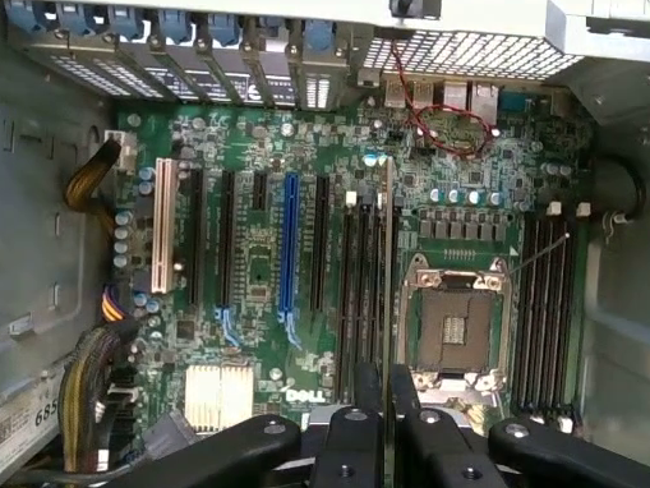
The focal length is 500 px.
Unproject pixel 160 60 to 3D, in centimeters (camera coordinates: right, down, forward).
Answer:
(-7.9, -8.8, 24.0)

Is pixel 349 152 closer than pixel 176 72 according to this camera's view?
No

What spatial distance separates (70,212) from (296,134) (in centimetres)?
14.6

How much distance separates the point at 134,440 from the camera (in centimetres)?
33.9

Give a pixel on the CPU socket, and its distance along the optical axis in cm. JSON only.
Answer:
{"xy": [456, 325], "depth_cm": 34.6}

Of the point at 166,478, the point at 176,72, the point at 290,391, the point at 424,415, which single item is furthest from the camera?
the point at 290,391

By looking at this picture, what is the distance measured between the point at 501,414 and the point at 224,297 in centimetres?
20.9

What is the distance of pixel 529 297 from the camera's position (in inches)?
13.63

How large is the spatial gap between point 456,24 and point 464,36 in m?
0.01

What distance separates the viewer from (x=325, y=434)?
10.8 cm

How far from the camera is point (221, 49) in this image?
223 millimetres

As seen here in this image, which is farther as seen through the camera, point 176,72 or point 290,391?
point 290,391

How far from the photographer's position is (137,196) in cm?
33.3

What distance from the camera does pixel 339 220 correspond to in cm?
33.8

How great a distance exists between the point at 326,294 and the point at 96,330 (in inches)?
5.62

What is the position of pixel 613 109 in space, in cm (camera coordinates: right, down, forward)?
(16.1, -7.5, 27.1)

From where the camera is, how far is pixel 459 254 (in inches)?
13.50

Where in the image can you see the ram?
(388, 254)

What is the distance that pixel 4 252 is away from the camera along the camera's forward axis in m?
0.23
